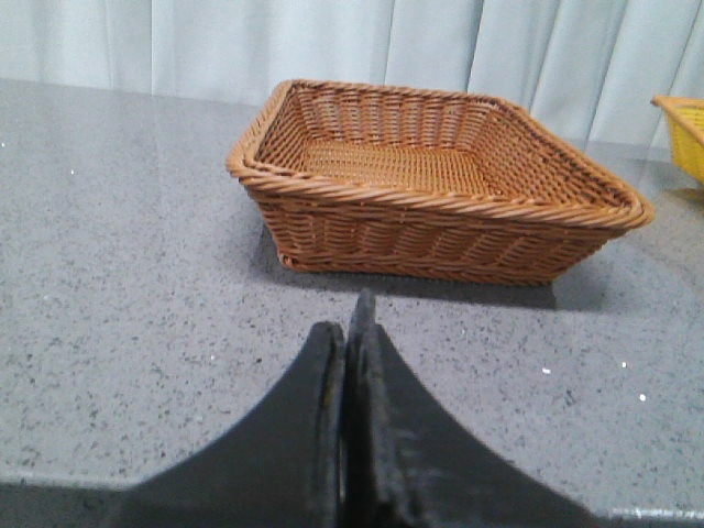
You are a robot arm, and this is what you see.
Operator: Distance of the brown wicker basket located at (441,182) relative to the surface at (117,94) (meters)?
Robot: About 0.481 meters.
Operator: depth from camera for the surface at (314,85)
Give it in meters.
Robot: About 0.566 meters.
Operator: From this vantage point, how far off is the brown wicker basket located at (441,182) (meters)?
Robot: About 0.487 meters.
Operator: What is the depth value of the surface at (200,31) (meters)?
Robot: About 0.710 meters.
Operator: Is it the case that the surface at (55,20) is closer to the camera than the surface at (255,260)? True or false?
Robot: False.
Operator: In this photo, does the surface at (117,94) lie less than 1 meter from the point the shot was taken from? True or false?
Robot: True.
